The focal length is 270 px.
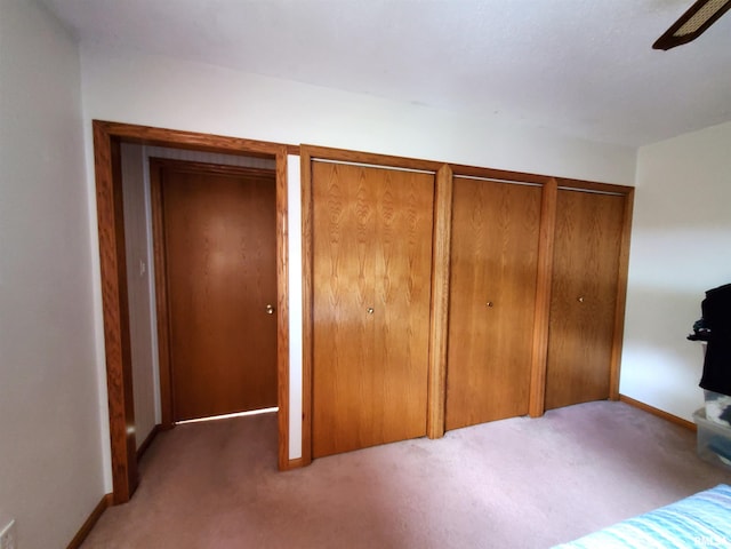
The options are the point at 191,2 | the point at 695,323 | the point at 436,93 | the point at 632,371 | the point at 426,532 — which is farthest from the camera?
the point at 632,371

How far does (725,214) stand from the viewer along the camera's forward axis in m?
1.96

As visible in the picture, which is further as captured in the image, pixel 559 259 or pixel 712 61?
pixel 559 259

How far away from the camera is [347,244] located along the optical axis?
5.64 ft

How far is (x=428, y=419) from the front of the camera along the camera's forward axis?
200cm

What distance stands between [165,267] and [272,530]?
1762 mm

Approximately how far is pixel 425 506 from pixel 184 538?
1170 millimetres

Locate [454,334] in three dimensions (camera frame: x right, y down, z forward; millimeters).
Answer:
(651, 441, 2010)

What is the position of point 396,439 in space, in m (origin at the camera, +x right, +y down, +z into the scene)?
(0.22, 1.17, 1.94)

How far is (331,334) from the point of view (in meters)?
1.74

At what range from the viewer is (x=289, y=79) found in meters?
1.54

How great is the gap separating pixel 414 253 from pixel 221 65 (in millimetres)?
1509

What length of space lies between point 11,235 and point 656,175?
398 centimetres

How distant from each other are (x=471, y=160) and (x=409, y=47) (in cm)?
88

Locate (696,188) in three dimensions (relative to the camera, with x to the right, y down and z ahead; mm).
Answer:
(2537, -662, 2096)

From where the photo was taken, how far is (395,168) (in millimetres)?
1771

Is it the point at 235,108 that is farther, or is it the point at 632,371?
the point at 632,371

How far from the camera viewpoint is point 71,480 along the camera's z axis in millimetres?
1196

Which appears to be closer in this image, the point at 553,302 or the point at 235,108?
the point at 235,108

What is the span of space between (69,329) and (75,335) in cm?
5

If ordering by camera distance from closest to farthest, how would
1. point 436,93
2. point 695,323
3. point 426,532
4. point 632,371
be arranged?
point 426,532 < point 436,93 < point 695,323 < point 632,371

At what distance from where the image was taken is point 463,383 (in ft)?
6.80

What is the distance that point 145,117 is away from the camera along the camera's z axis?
1356 mm
